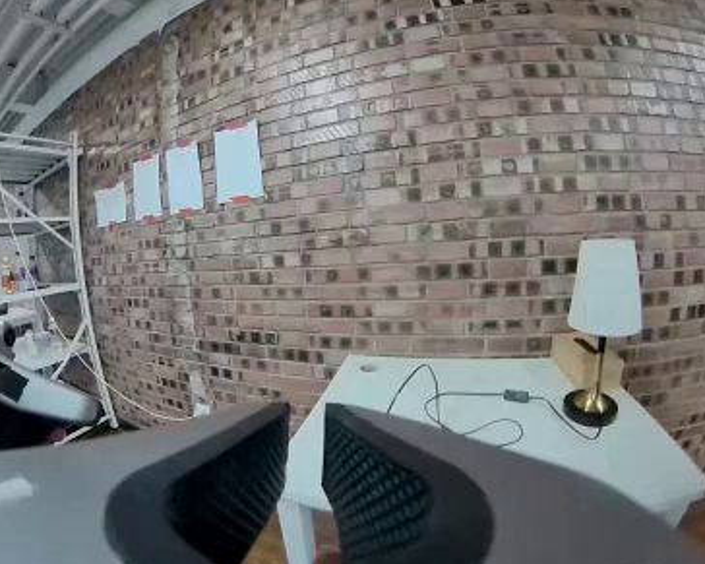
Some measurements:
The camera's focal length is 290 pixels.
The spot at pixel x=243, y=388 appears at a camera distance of 46.2 inches.
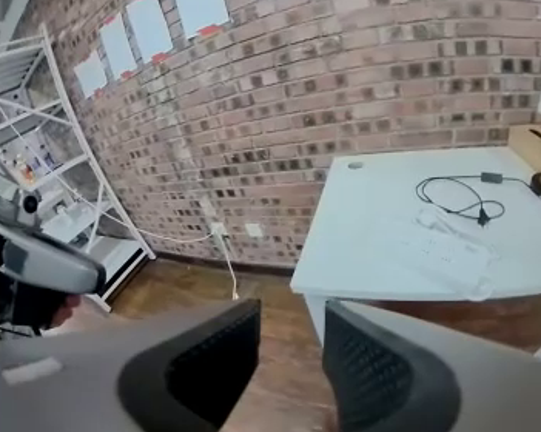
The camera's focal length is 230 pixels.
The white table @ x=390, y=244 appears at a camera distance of 17.4 inches.
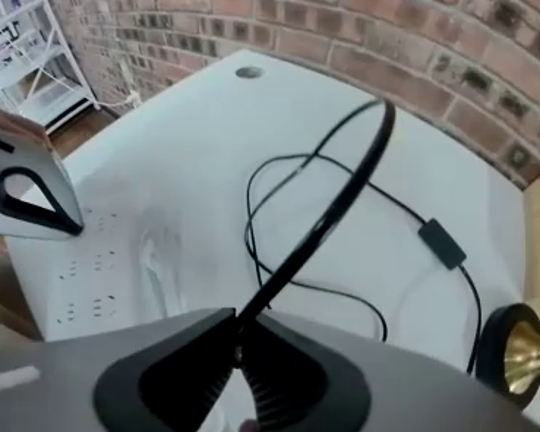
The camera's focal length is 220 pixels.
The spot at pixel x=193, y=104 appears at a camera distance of 12.9 inches.
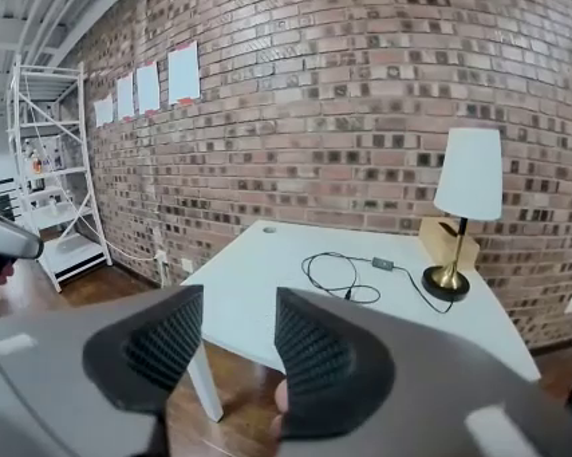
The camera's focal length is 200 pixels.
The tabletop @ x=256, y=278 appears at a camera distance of 21.3 inches.
